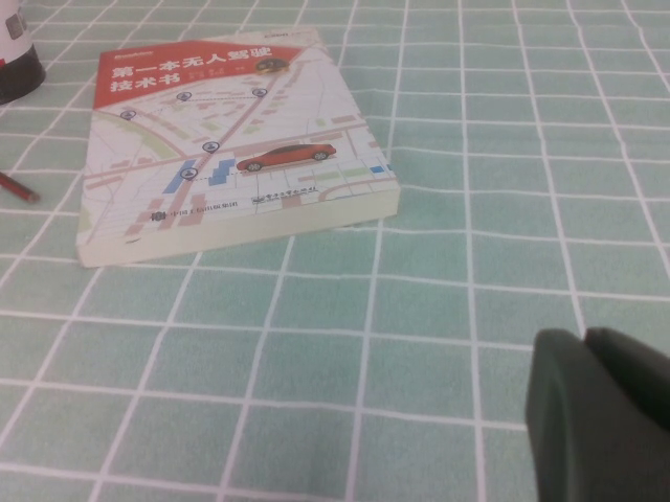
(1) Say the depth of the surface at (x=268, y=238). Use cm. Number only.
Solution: 34.8
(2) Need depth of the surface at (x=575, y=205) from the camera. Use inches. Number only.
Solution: 14.1
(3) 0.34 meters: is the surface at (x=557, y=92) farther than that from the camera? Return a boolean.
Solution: true
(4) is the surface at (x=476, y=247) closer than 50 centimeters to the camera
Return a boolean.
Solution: true
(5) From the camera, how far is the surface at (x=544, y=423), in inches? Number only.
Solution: 4.3
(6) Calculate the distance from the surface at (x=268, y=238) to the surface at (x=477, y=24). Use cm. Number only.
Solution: 32.5
